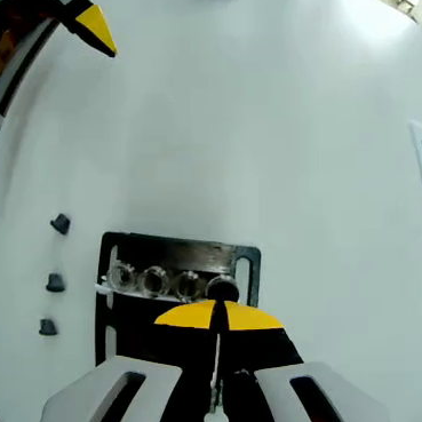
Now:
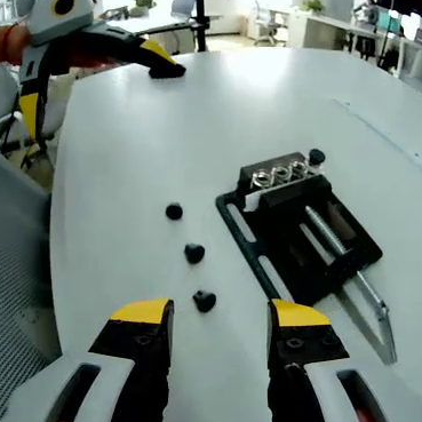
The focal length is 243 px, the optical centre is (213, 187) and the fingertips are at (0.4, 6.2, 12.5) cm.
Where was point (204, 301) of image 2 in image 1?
[46, 327]
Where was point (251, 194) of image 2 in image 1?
[105, 285]
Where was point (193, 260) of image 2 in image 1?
[53, 290]
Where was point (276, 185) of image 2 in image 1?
[136, 291]
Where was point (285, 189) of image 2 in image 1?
[141, 300]
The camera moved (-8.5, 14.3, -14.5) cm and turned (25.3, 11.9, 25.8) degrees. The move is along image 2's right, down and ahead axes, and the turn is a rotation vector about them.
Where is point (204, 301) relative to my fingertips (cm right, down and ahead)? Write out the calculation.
Match in image 1: (46, 327)
Lens distortion: too large to triangulate
Estimated depth ≈ 18.4 cm
Right of the camera ≈ -0.7 cm
Down from the camera ≈ 9.3 cm
From the fingertips = (right, down, depth) − fingertips = (-0.7, 9.3, 18.4) − (0.4, 6.2, 12.5) = (-1.1, 3.1, 5.9) cm
Would closing now pinch that exact spot? no
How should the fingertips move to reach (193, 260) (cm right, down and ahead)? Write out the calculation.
Match in image 1: (53, 290)
Lens distortion: too large to triangulate
Estimated depth ≈ 21.7 cm
Right of the camera ≈ -1.8 cm
Down from the camera ≈ 6.7 cm
From the fingertips = (right, down, depth) − fingertips = (-1.8, 6.7, 21.7) − (0.4, 6.2, 12.5) = (-2.2, 0.5, 9.2) cm
Would closing now pinch that exact spot? no
